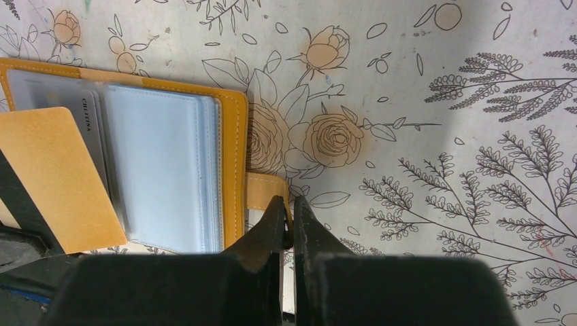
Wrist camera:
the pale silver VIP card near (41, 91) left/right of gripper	left
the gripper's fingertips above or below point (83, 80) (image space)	below
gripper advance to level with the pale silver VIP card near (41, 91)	2.1 inches
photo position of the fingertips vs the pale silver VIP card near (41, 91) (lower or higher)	lower
